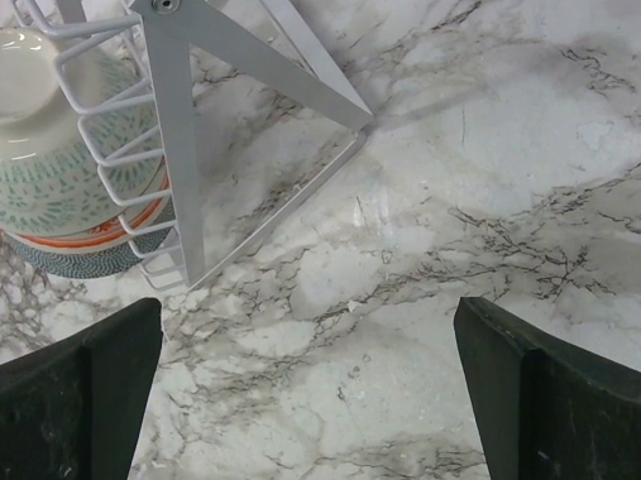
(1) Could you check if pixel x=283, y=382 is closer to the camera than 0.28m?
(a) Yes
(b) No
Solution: b
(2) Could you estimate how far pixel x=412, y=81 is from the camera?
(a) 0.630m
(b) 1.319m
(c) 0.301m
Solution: c
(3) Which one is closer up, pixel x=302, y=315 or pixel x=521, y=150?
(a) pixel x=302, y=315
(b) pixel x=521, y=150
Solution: b
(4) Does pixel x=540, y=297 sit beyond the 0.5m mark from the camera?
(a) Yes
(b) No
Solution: b
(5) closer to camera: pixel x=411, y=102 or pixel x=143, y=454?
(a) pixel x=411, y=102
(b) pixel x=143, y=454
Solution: a
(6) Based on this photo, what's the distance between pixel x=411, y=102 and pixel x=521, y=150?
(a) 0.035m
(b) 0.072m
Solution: b
